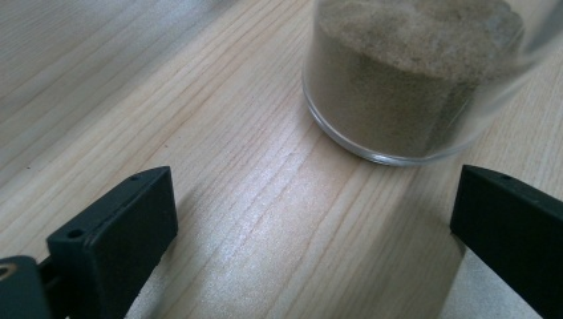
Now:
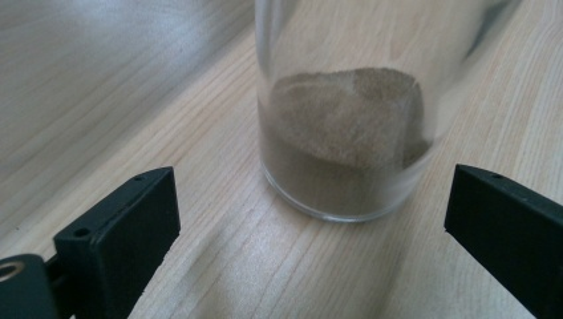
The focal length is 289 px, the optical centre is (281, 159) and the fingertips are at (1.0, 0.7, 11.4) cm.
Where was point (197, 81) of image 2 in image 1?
[220, 19]
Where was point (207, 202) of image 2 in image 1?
[241, 144]
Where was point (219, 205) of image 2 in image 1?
[254, 147]
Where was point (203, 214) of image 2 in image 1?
[236, 157]
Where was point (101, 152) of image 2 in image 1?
[118, 90]
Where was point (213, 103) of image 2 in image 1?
[241, 39]
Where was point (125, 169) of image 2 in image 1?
[145, 108]
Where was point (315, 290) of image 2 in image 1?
[364, 241]
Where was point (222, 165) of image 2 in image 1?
[255, 105]
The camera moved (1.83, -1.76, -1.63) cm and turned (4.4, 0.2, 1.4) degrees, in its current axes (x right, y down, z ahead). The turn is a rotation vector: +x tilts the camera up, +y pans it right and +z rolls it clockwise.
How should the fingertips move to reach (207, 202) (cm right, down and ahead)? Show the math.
Match in image 1: (241, 144)
Lens distortion: small
Without the rotation = (241, 144) rotated by (-4.4, -0.2, -1.4) degrees = (240, 167)
Shift in y = 167 - 202 = -35 px
Pixels from centre = 167 - 159 = 8 px
Depth = (focal length * move down - pixels from centre * move ahead) / shift = (289 * (-1.76) - 8 * (-1.63)) / (-35) = (-508.64 - (-13.04)) / (-35) = -495.6 / (-35) = 14.2 cm
Right of the camera = (x - centre x) * depth / focal length = (207 - 281) * 14.2 / 289 = -3.6 cm
Down from the camera = (y - centre y) * depth / focal length = (202 - 159) * 14.2 / 289 = 2.1 cm
From the fingertips = (right, down, depth) - fingertips = (-3.6, 2.1, 14.2) - (1.0, 0.7, 11.4) = (-4.6, 1.4, 2.8) cm
Between the fingers? no
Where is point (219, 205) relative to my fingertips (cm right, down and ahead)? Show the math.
Match in image 1: (254, 147)
Lens distortion: small
Without the rotation = (254, 147) rotated by (-4.4, -0.2, -1.4) degrees = (253, 170)
Shift in y = 170 - 205 = -35 px
Pixels from centre = 170 - 159 = 11 px
Depth = (focal length * move down - pixels from centre * move ahead) / shift = (289 * (-1.76) - 11 * (-1.63)) / (-35) = (-508.64 - (-17.93)) / (-35) = -490.71 / (-35) = 14.0 cm
Right of the camera = (x - centre x) * depth / focal length = (219 - 281) * 14.0 / 289 = -3.0 cm
Down from the camera = (y - centre y) * depth / focal length = (205 - 159) * 14.0 / 289 = 2.2 cm
From the fingertips = (right, down, depth) - fingertips = (-3.0, 2.2, 14.0) - (1.0, 0.7, 11.4) = (-4.0, 1.5, 2.6) cm
Between the fingers? no
